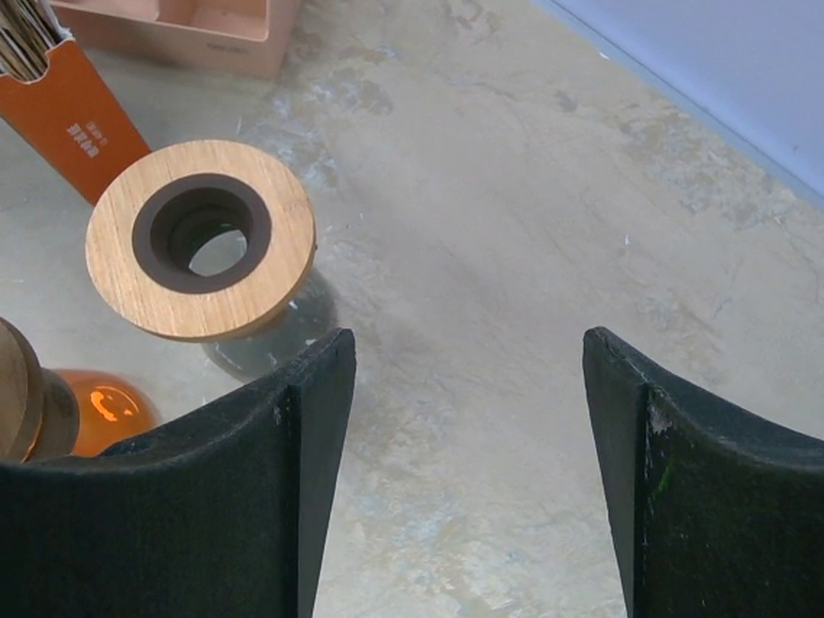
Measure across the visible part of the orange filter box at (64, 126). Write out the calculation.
Real span ≈ 5.5 cm
Edges: (35, 148), (111, 93)
Apparent span = √((111 − 35)² + (148 − 93)²) = 94 px
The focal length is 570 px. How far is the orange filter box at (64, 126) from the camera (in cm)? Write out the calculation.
Distance from the camera = focal length × real span ÷ apparent span = 570 × 5.5 ÷ 94 = 33.4 cm
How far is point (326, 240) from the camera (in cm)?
42.0
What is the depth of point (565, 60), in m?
0.511
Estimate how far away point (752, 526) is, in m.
0.060
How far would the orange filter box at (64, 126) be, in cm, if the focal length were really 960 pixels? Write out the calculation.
Distance from the camera = focal length × real span ÷ apparent span = 960 × 5.5 ÷ 94 = 56.2 cm
